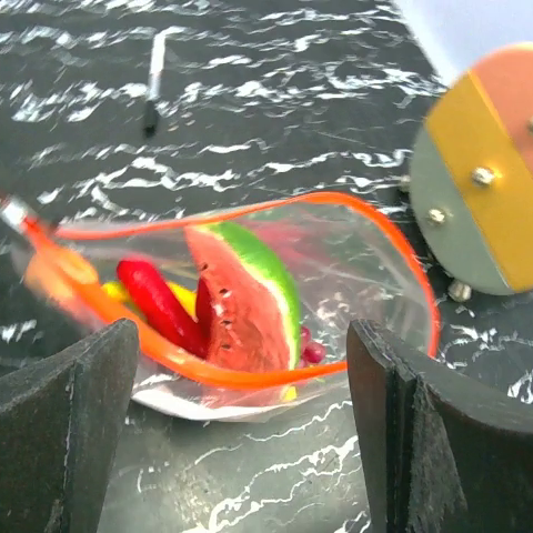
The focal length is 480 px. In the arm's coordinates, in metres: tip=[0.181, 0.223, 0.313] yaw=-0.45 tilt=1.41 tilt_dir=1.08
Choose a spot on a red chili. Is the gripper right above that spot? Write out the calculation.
Red chili: at (158, 304)
Where the gripper would land: (164, 467)
Error right in the picture ≈ -0.022 m
Error up in the picture ≈ 0.060 m
Picture right, in the arm's axes = (cos(yaw), sin(yaw)) = (cos(-0.45), sin(-0.45)) = (0.900, -0.435)
Picture up, in the arm's axes = (-sin(yaw), cos(yaw)) = (0.435, 0.900)
Move = error right × picture right + error up × picture up = -0.022 × (0.900, -0.435) + 0.060 × (0.435, 0.900) = (0.006, 0.064) m
Target = tip + move = (0.181, 0.223) + (0.006, 0.064) = (0.187, 0.287) m
Length of the move = √(0.006² + 0.064²) = 0.064 m
Lined up (within 0.02 m)? 0.064 ≥ 0.02, so no
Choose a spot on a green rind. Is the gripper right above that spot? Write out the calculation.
Green rind: at (259, 260)
Where the gripper would land: (164, 467)
Error right in the picture ≈ 0.027 m
Error up in the picture ≈ 0.079 m
Picture right, in the arm's axes = (cos(yaw), sin(yaw)) = (cos(-0.45), sin(-0.45)) = (0.900, -0.435)
Picture up, in the arm's axes = (-sin(yaw), cos(yaw)) = (0.435, 0.900)
Move = error right × picture right + error up × picture up = 0.027 × (0.900, -0.435) + 0.079 × (0.435, 0.900) = (0.059, 0.059) m
Target = tip + move = (0.181, 0.223) + (0.059, 0.059) = (0.240, 0.282) m
Length of the move = √(0.059² + 0.059²) = 0.083 m
Lined up (within 0.02 m)? 0.083 ≥ 0.02, so no
